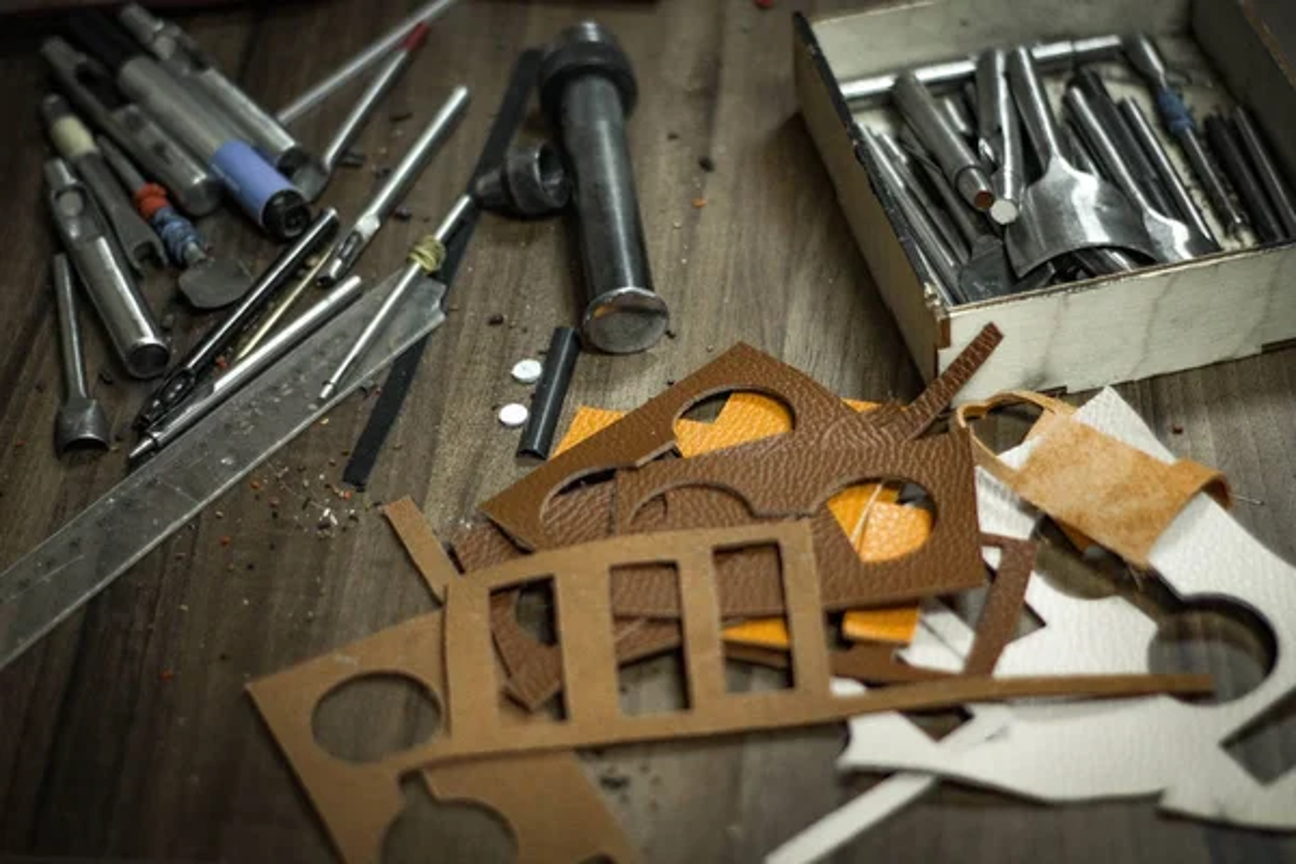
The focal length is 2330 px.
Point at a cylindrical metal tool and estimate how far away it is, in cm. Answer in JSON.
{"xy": [601, 186], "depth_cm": 84.1}
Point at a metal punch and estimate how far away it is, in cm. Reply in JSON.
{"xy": [968, 68], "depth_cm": 87.6}
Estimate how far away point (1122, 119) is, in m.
0.85
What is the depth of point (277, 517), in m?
0.79
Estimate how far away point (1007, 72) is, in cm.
86.7
